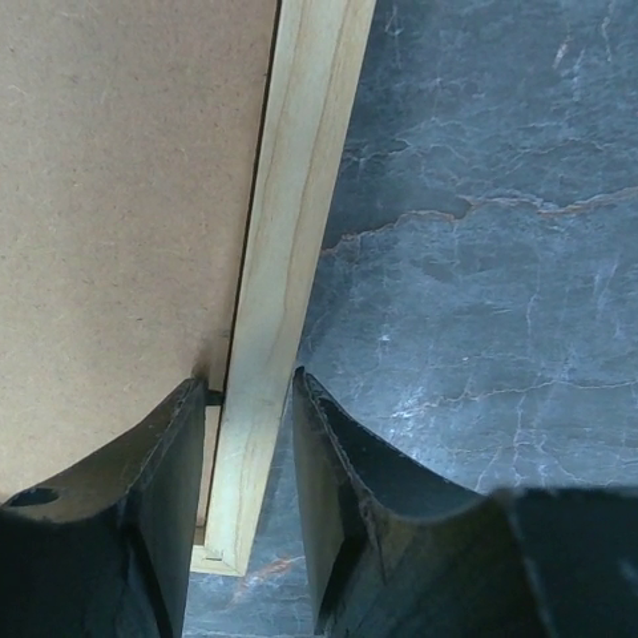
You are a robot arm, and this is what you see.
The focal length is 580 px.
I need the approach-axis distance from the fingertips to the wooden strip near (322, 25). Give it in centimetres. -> 2.5 centimetres
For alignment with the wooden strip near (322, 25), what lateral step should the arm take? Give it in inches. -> right 0.6 inches
